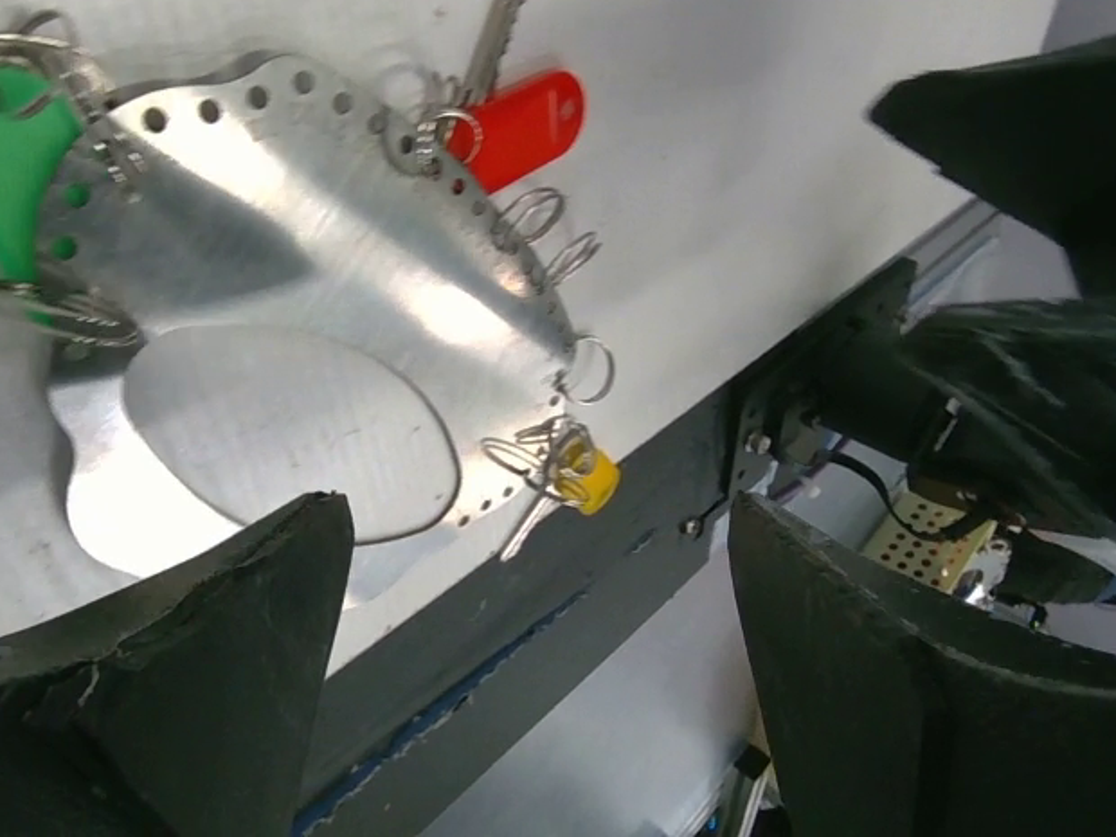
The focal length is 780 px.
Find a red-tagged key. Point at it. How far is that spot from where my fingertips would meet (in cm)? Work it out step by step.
Where the fingertips would meet: at (535, 510), depth ≈ 14.9 cm
Red-tagged key: at (530, 117), depth ≈ 20.0 cm
Ahead = object depth − fingertip depth = 20.0 − 14.9 = 5.1 cm
Right of the fingertips ≈ -0.2 cm
Down from the fingertips ≈ -9.4 cm
Total distance = √(ahead² + right² + down²) = √(5.1² + (-0.2)² + (-9.4)²) = 10.7 cm
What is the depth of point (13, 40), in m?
0.116
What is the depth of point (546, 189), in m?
0.219
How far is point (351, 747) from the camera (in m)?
0.261
